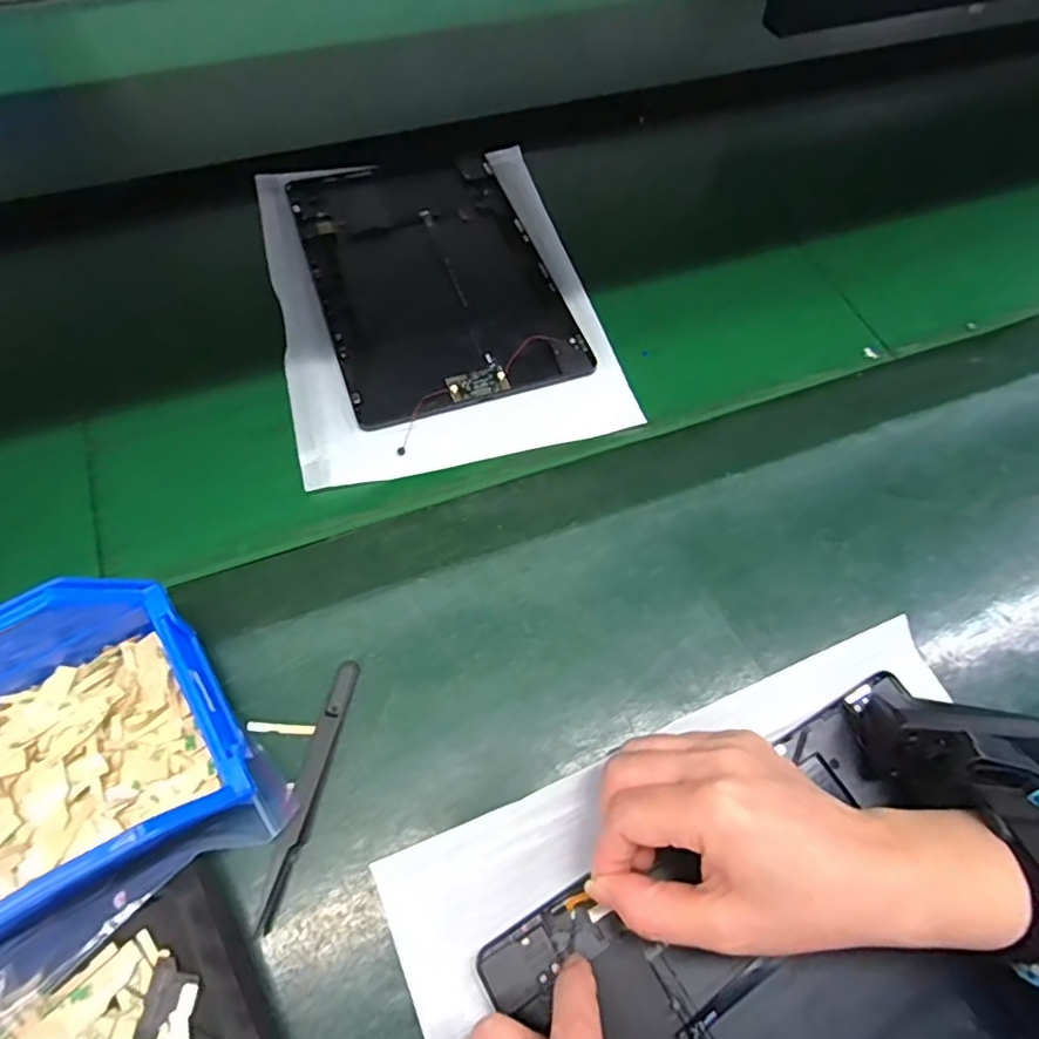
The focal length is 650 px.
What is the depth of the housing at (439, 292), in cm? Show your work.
Opposite edges: (408, 169), (477, 404)
Real size across the line of sight: about 17.1 cm
Apparent size = sqrt((477 - 408)^2 + (404 - 169)^2) = 245 px
Distance from the camera = focal length * real size / apparent size = 650 * 17.1 / 245 = 45.4 cm
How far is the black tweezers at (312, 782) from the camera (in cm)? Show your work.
Opposite edges: (349, 660), (260, 937)
Real size across the line of sight: about 12.8 cm
Apparent size = sqrt((349 - 260)^2 + (937 - 660)^2) = 291 px
Distance from the camera = focal length * real size / apparent size = 650 * 12.8 / 291 = 28.6 cm
